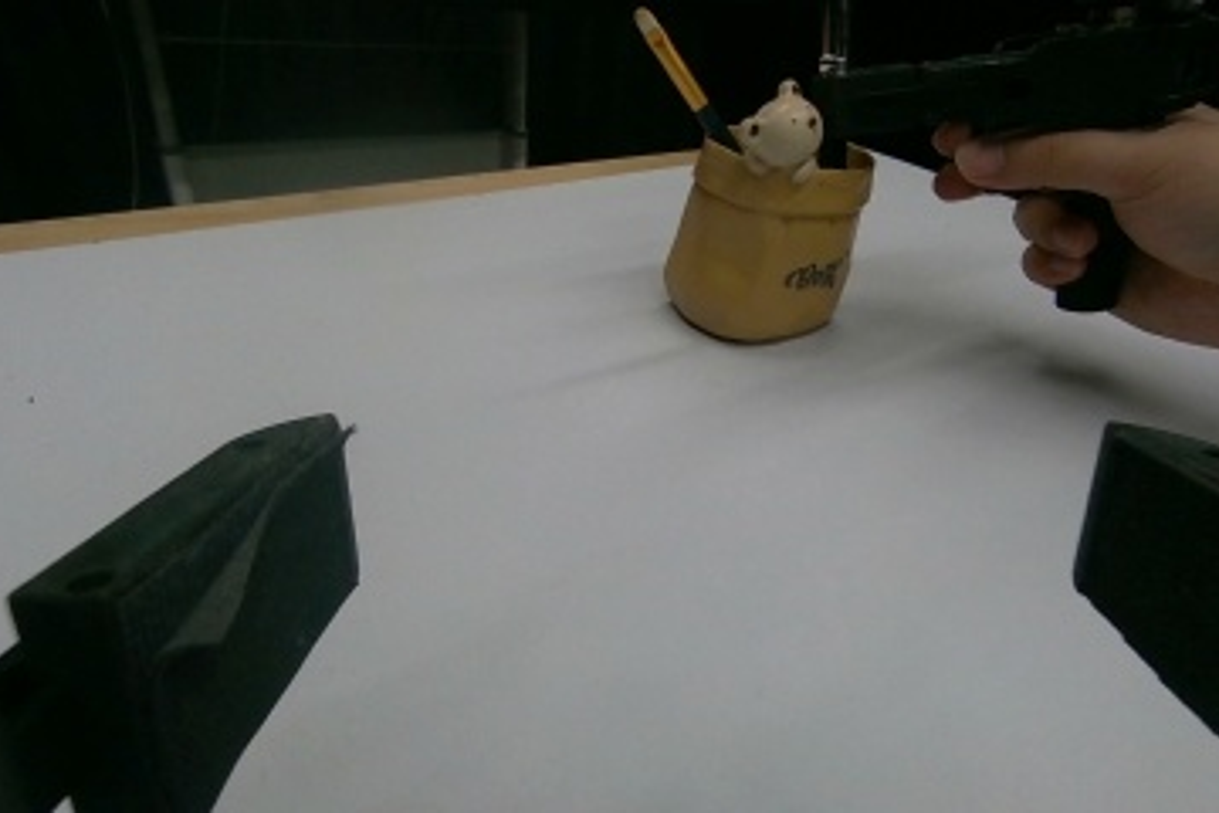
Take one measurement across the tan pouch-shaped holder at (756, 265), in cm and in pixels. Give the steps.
Actual size: about 7.3 cm
Opposite edges: (737, 341), (783, 171)
Size in pixels = sqrt((783 - 737)^2 + (341 - 171)^2) = 176 px
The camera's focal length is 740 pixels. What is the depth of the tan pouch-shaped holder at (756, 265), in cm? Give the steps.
Distance from the camera = focal length * actual size / size in pixels = 740 * 7.3 / 176 = 30.7 cm
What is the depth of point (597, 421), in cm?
26.6
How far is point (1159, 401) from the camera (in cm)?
32.6
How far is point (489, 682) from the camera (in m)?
0.17
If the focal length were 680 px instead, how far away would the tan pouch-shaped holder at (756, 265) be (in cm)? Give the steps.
Distance from the camera = focal length * actual size / size in pixels = 680 * 7.3 / 176 = 28.2 cm
